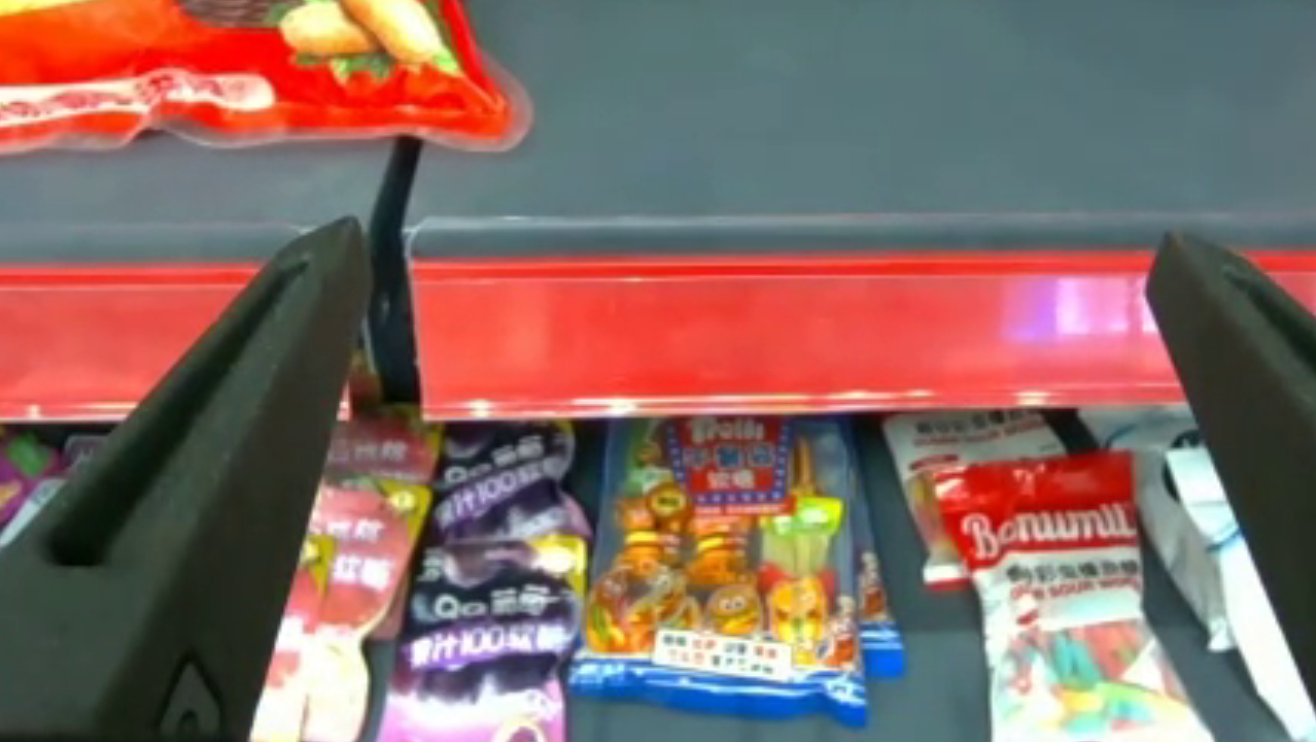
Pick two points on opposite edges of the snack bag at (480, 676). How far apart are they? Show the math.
Real span: about 8.9 cm
Edge pixels: (397, 668), (560, 684)
Apparent span = sqrt((560 - 397)^2 + (684 - 668)^2) = 164 px
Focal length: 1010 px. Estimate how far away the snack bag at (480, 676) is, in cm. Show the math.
Depth = focal length * real span / apparent span = 1010 * 8.9 / 164 = 54.8 cm
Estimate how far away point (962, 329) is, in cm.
23.5
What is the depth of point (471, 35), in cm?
25.5
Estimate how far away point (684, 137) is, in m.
0.250
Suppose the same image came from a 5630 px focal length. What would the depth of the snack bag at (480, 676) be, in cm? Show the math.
Depth = focal length * real span / apparent span = 5630 * 8.9 / 164 = 305.5 cm
